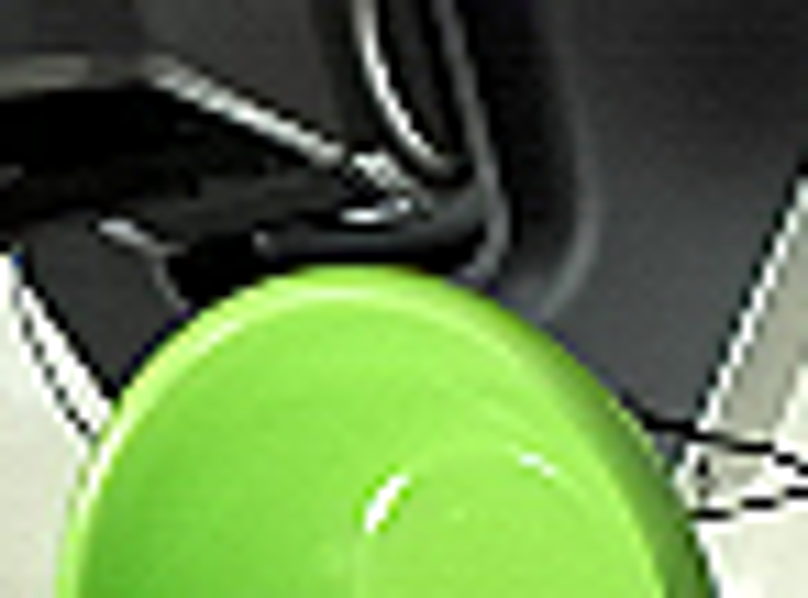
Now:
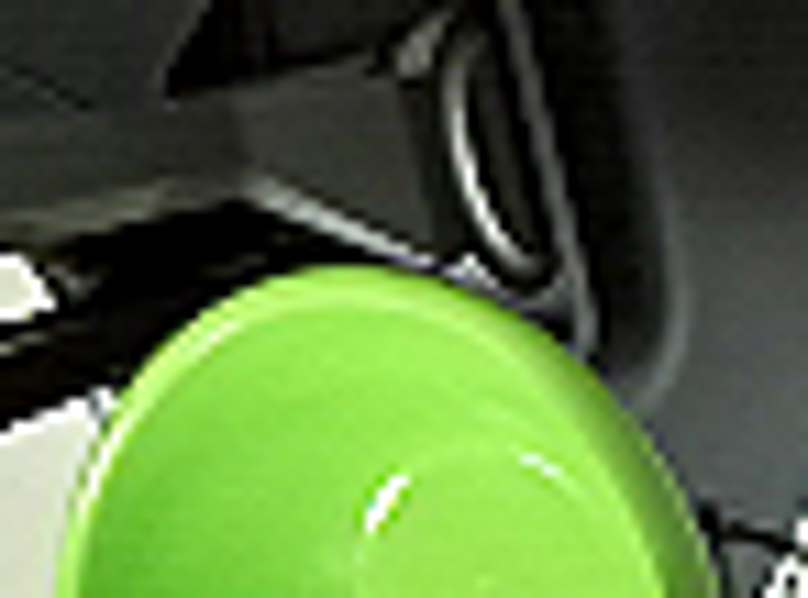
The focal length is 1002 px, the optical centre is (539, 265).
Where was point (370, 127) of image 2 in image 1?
[279, 20]
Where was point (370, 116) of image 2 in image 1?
[278, 10]
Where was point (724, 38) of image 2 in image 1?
out of view
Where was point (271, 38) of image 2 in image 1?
out of view
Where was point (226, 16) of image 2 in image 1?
out of view
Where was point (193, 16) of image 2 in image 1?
out of view
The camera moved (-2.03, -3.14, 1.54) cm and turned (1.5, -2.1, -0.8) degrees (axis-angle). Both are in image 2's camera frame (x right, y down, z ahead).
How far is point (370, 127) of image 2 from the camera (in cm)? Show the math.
In image 1: (279, 20)
Lens distortion: small
With the camera's turn undone = (279, 20) rotated by (-1.5, 2.1, 0.8) degrees = (322, 46)
Parallax in y = 46 - 127 = -81 px
Pixels from centre = 46 - 265 = -219 px
Depth = (focal length × move down - pixels from centre × move ahead) / parallax = (1002 × (-3.14) - (-219) × 1.54) / (-81) = (-3146.28 - (-337.26)) / (-81) = -2809.02 / (-81) = 34.7 cm
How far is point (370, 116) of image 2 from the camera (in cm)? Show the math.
In image 1: (278, 10)
Lens distortion: small
With the camera's turn undone = (278, 10) rotated by (-1.5, 2.1, 0.8) degrees = (322, 37)
Parallax in y = 37 - 116 = -79 px
Pixels from centre = 37 - 265 = -228 px
Depth = (focal length × move down - pixels from centre × move ahead) / parallax = (1002 × (-3.14) - (-228) × 1.54) / (-79) = (-3146.28 - (-351.12)) / (-79) = -2795.16 / (-79) = 35.4 cm
